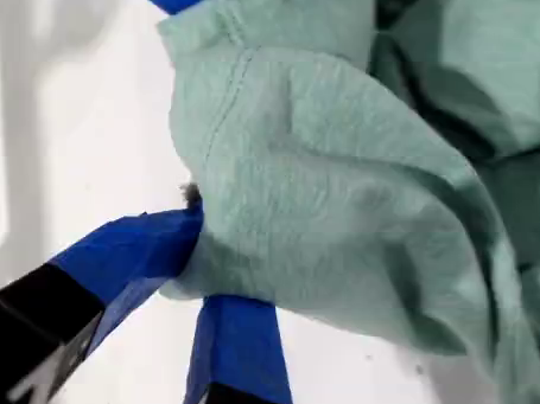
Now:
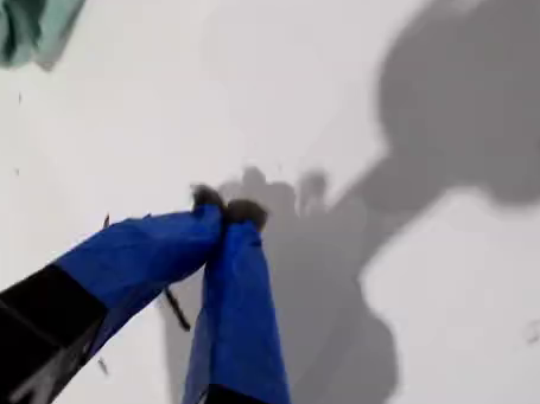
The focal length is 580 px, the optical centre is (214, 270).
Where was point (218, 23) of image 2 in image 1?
out of view
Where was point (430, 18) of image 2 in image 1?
out of view
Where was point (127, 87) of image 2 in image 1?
out of view
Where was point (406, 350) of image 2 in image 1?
out of view
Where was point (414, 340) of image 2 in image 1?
out of view
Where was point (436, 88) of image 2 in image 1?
out of view
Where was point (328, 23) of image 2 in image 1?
out of view
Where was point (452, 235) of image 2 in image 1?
out of view
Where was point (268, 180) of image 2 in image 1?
out of view
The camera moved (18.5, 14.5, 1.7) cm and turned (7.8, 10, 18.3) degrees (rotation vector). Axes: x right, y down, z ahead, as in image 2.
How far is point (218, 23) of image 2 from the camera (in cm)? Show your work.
In image 1: out of view, so can't triangulate
Estimated depth: about 20.4 cm
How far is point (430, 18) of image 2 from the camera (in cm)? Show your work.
In image 1: out of view, so can't triangulate
Estimated depth: about 17.2 cm
